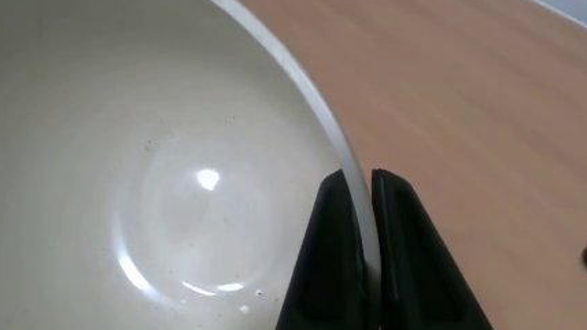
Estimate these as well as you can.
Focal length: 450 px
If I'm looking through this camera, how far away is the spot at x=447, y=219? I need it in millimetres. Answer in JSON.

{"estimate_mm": 346}

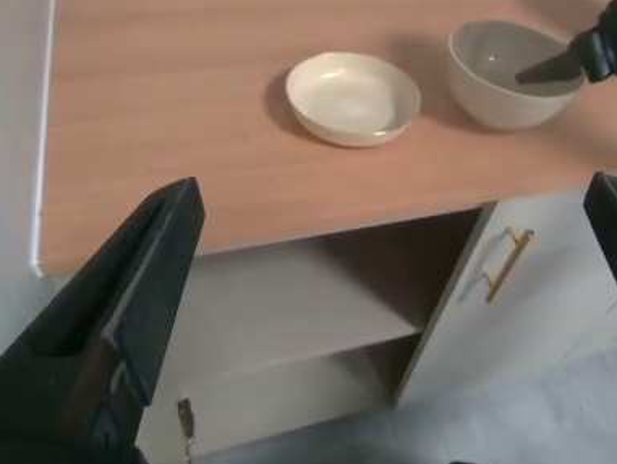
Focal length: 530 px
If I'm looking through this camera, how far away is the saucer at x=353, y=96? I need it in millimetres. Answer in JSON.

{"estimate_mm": 576}

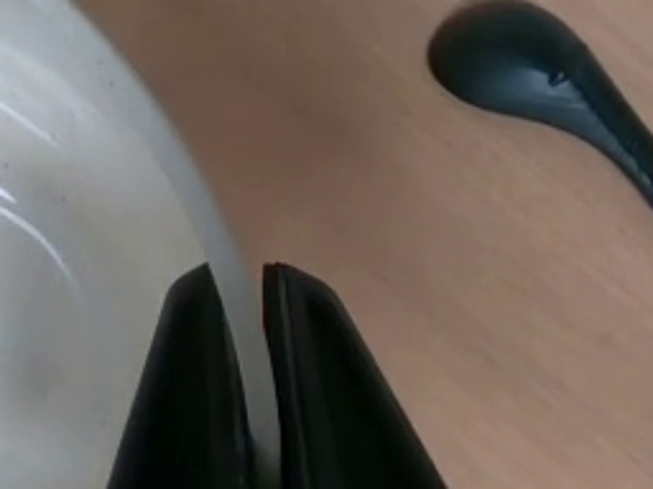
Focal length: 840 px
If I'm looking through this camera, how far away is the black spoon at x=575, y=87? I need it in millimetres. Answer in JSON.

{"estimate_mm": 290}

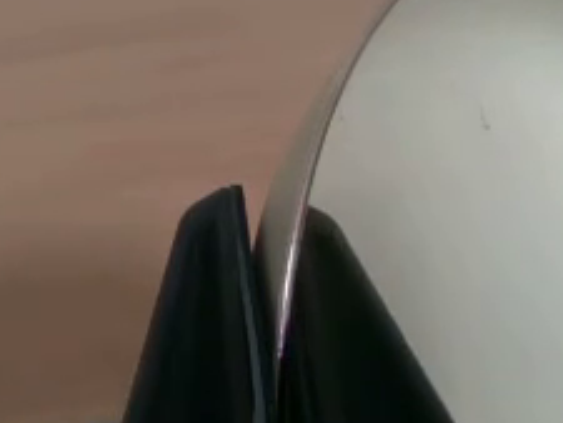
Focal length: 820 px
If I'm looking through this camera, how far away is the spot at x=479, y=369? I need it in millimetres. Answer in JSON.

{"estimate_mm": 153}

